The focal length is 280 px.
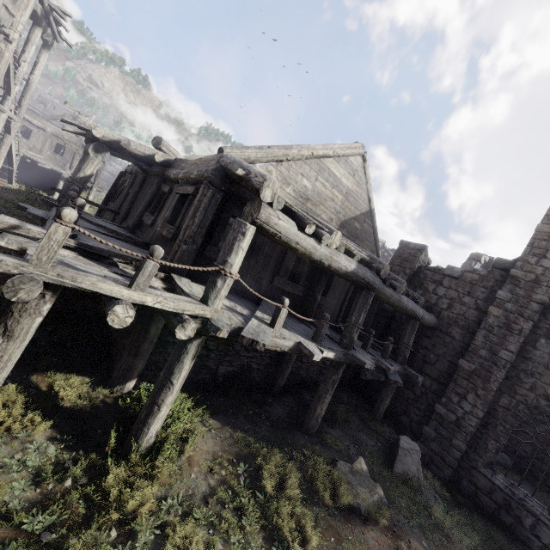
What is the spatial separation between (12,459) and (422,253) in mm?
14828

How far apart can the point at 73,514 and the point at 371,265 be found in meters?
7.61

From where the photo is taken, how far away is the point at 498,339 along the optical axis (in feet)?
33.3

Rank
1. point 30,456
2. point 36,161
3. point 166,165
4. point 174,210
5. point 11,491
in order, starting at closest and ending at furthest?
point 11,491 → point 30,456 → point 174,210 → point 166,165 → point 36,161

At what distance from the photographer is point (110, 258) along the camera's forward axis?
5.44 meters

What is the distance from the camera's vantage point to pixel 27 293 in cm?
305

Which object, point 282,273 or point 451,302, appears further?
point 451,302

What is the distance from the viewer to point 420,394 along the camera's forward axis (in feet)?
37.9

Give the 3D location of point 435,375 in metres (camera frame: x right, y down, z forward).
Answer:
(6.66, 4.16, 11.43)

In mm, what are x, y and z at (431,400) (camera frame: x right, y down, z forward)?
(6394, 5133, 11211)

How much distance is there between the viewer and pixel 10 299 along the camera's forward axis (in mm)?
2971

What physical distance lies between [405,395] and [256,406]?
7.44 meters

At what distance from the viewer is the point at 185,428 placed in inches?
225

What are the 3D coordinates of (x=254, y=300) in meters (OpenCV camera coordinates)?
(-0.59, 0.75, 8.10)

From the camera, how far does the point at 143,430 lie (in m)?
4.65

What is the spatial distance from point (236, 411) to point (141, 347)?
3.13 metres

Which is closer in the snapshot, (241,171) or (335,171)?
(241,171)

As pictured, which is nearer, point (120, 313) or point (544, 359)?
point (120, 313)

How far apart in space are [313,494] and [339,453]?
1991 mm

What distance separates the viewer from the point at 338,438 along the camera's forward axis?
8.05 m

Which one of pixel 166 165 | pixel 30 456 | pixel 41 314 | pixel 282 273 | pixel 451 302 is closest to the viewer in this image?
pixel 41 314

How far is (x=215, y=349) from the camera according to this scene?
25.3ft

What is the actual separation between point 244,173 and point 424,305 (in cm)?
1097
